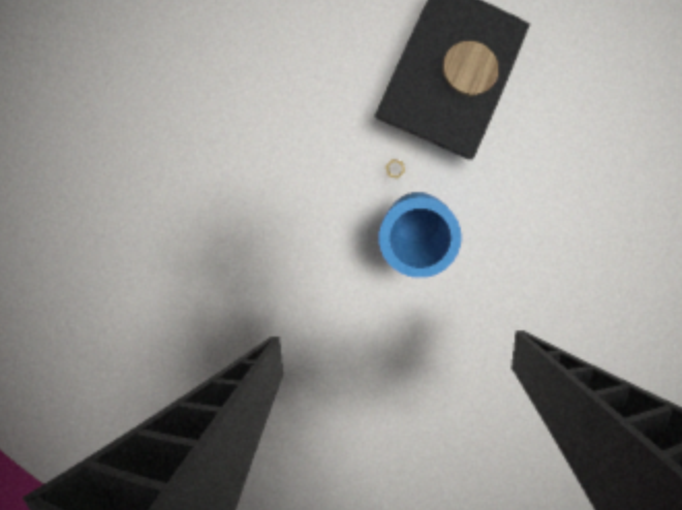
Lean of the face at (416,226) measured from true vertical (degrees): 90 deg
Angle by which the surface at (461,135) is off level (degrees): 0 deg
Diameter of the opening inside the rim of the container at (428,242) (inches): 1 inch
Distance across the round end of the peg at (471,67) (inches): 1 inch
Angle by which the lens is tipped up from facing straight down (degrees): 18 deg
